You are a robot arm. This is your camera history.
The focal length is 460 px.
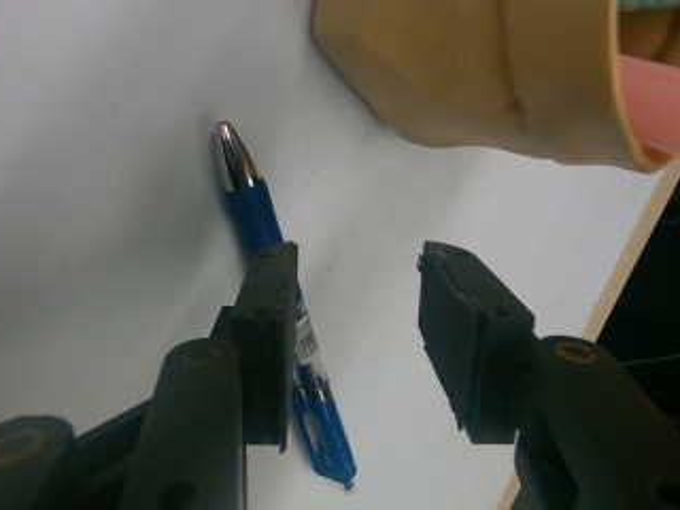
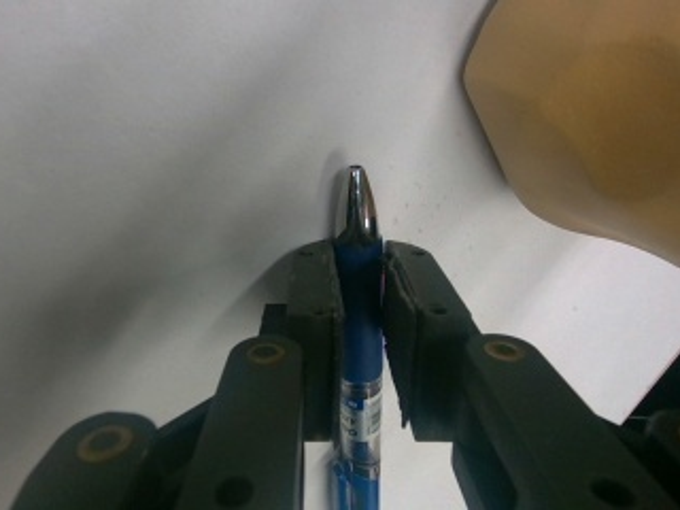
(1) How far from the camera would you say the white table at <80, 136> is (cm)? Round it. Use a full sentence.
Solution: The white table at <80, 136> lies at roughly 7 cm from the camera.
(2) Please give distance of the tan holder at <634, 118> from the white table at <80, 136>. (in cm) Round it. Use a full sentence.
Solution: The 3D distance between the tan holder at <634, 118> and the white table at <80, 136> comes to 9 cm.
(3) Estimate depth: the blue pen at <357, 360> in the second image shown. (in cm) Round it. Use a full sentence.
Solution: In camera coordinates, the blue pen at <357, 360> in the second image shown has a depth of 10 cm.
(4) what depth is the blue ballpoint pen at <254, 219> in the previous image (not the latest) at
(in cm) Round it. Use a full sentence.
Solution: The depth of the blue ballpoint pen at <254, 219> in the previous image (not the latest) is 12 cm.
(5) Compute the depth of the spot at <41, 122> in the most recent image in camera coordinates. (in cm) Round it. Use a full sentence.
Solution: Seen from the camera, the spot at <41, 122> in the most recent image lies at a depth of 7 cm.
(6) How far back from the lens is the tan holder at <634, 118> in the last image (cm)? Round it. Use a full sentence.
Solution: Looking through the camera, the tan holder at <634, 118> in the last image is about 8 cm away.
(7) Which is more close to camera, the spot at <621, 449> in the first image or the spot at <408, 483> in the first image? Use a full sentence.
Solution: Comparing how far the spot at <621, 449> in the first image and the spot at <408, 483> in the first image are from the camera, the nearer is the spot at <621, 449> in the first image.
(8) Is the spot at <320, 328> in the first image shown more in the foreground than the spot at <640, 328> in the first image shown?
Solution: yes
